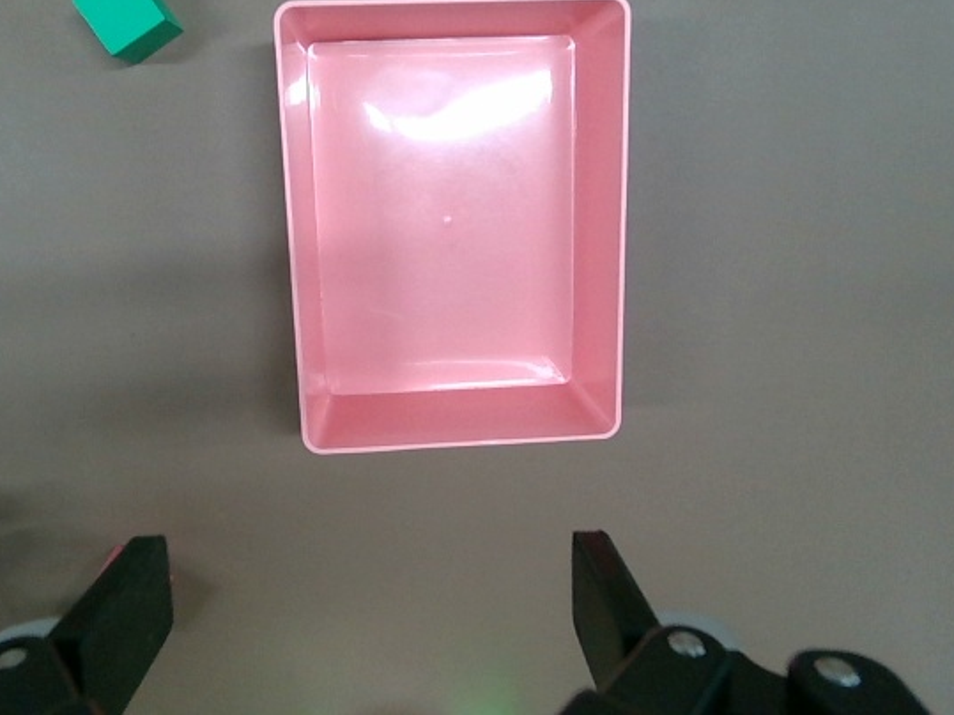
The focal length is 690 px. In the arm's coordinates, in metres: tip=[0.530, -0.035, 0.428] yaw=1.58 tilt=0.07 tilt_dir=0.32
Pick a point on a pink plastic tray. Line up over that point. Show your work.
Pink plastic tray: at (457, 126)
Spot straight below the gripper: (386, 269)
Error right in the picture: about 0.061 m
Error up in the picture: about 0.117 m
Picture right, in the arm's axes = (cos(yaw), sin(yaw)) = (cos(1.58), sin(1.58)) = (-0.009, 1.000)
Picture up, in the arm's axes = (-sin(yaw), cos(yaw)) = (-1.000, -0.009)
Move = error right * picture right + error up * picture up = 0.061 * (-0.009, 1.000) + 0.117 * (-1.000, -0.009) = (-0.118, 0.060) m
Target = tip + move = (0.530, -0.035) + (-0.118, 0.060) = (0.412, 0.025) m
Length of the move = sqrt((-0.118)^2 + 0.060^2) = 0.132 m
Lined up already (within 0.02 m)? 0.132 >= 0.02, so no
